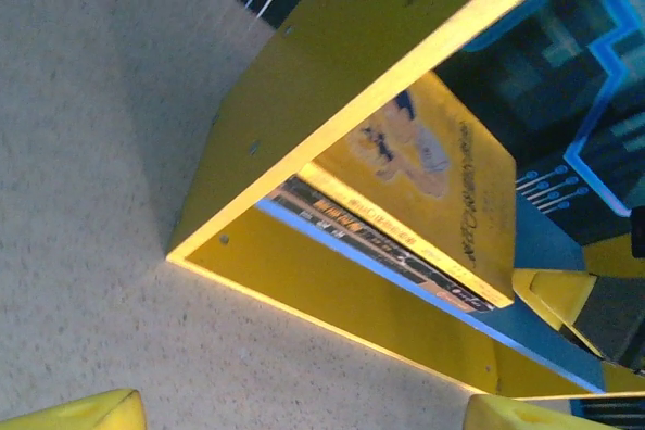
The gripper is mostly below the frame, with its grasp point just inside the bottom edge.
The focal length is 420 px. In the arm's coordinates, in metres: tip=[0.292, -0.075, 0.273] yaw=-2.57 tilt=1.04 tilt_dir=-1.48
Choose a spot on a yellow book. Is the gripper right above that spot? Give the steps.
Yellow book: pixel (421, 171)
Going straight down, the gripper lands at: (64, 425)
Error right in the image ≈ 0.160 m
Error up in the image ≈ 0.171 m
Image right, in the arm's axes = (cos(yaw), sin(yaw)) = (cos(-2.57), sin(-2.57)) = (-0.841, -0.541)
Image up, in the arm's axes = (-sin(yaw), cos(yaw)) = (0.541, -0.841)
Move = error right × image right + error up × image up = 0.160 × (-0.841, -0.541) + 0.171 × (0.541, -0.841) = (-0.042, -0.230) m
Target = tip + move = (0.292, -0.075) + (-0.042, -0.230) = (0.250, -0.305) m
Length of the move = √((-0.042)² + (-0.230)²) = 0.234 m
Lined up (within 0.02 m)? 0.234 ≥ 0.02, so no
